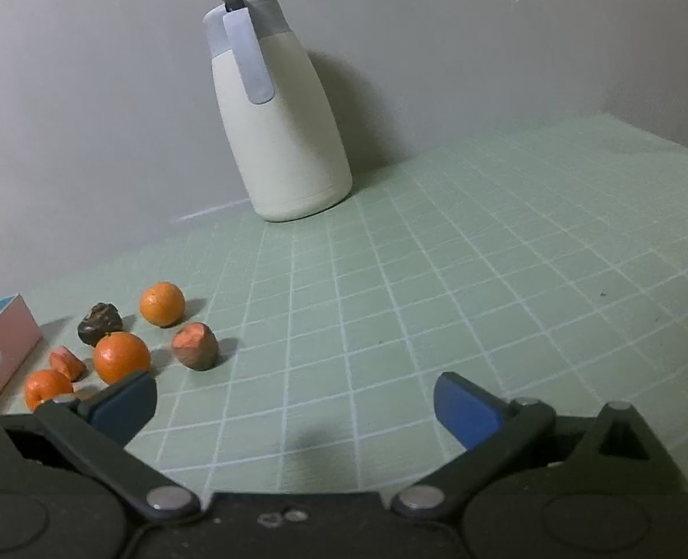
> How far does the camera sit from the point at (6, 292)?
approx. 0.647 metres
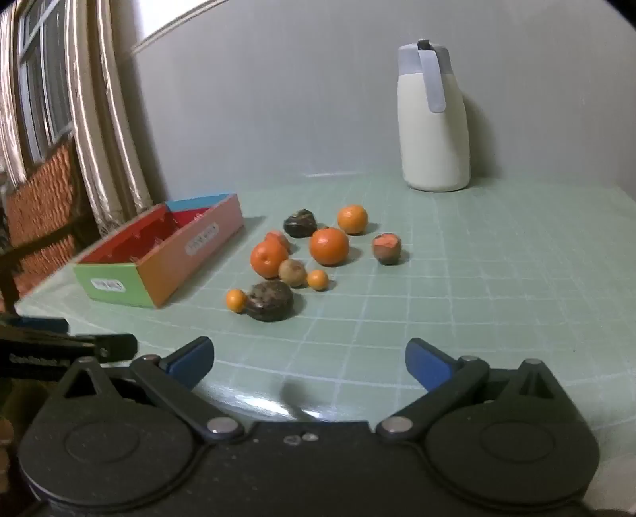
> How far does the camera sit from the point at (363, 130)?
approx. 0.569 metres
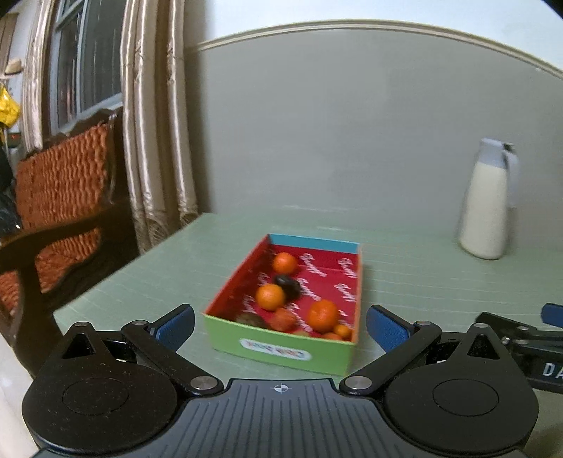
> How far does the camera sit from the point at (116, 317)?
approx. 0.334 metres
